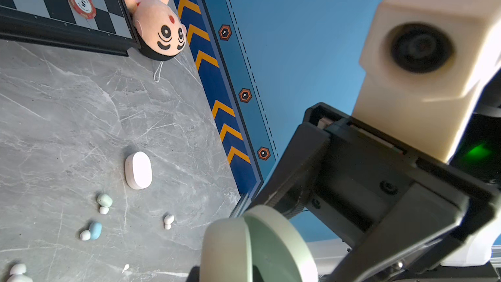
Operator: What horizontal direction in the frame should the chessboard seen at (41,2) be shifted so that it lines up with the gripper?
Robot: Right.
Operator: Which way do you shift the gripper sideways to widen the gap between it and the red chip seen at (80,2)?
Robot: Right.
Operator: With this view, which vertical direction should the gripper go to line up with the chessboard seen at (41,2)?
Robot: Up.
